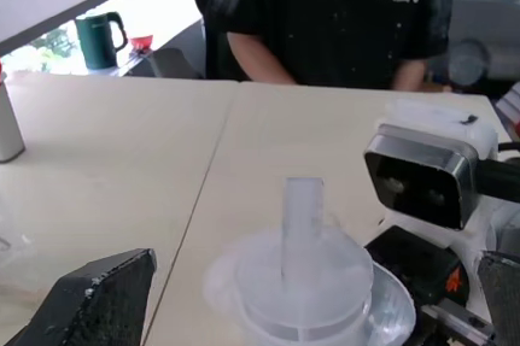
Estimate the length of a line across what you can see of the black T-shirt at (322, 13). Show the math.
Real size ~ 45.9 cm
Endpoints: (205, 13), (450, 13)
Apparent size = 450 - 205 = 245 px
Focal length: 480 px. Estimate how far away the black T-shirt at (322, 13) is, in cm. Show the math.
Depth = focal length * real size / apparent size = 480 * 45.9 / 245 = 89.9 cm
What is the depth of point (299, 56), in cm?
91.5
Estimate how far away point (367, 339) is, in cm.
15.0
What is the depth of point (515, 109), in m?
1.471
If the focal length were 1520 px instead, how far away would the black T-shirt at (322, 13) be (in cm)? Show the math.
Depth = focal length * real size / apparent size = 1520 * 45.9 / 245 = 284.8 cm
